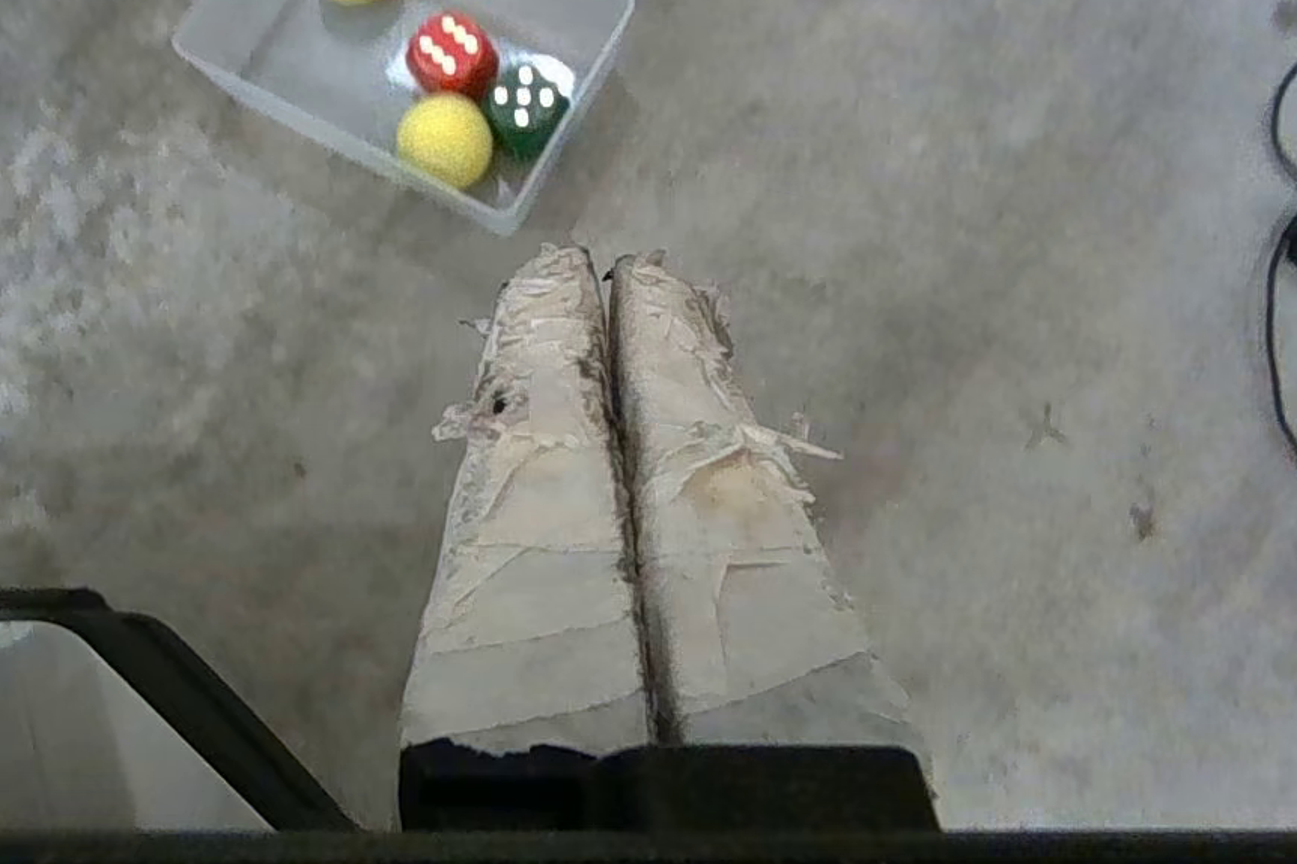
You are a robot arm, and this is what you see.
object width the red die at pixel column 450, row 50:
6 centimetres
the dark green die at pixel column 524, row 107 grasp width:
5 centimetres
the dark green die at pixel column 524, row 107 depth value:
65 centimetres
